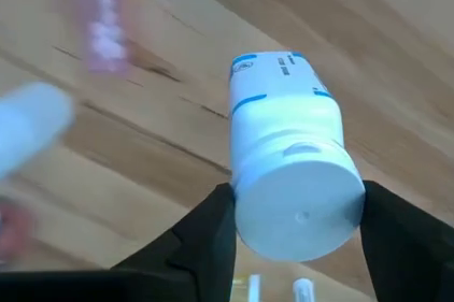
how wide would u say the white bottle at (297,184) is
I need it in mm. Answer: 35 millimetres.
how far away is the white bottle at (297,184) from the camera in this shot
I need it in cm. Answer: 9.5 centimetres.
